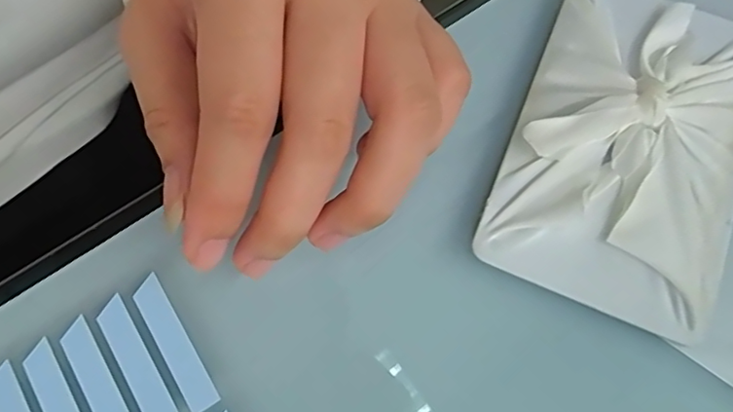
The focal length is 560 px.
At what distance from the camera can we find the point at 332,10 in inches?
5.25

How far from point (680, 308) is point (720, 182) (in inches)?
1.68

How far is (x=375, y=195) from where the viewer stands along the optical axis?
0.143 m

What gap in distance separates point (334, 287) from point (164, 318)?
52 millimetres

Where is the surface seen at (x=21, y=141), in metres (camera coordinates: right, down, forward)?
(-0.153, -0.029, 0.242)

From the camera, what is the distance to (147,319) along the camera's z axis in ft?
0.538

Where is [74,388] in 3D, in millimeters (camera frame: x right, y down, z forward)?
(-84, 52, 158)

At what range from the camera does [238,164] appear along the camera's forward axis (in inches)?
5.33

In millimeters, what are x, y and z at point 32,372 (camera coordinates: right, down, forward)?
(-96, 48, 159)

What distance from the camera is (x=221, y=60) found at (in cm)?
12.9

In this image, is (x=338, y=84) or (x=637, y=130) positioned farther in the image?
(x=637, y=130)

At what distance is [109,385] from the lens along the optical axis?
15.8cm

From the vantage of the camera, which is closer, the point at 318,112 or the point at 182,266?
the point at 318,112

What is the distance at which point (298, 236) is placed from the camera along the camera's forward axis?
0.489 ft

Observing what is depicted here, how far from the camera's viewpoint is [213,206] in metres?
0.141

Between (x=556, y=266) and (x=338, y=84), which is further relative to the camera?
(x=556, y=266)

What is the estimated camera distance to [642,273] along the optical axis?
0.166 m

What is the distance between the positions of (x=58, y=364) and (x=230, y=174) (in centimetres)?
8.0

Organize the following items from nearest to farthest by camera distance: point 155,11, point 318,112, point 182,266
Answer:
point 318,112
point 155,11
point 182,266

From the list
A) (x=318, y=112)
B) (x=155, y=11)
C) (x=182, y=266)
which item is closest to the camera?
(x=318, y=112)

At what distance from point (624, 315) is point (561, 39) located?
93 mm

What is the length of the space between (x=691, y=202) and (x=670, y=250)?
0.057 feet

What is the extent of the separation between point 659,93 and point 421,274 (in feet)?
0.305
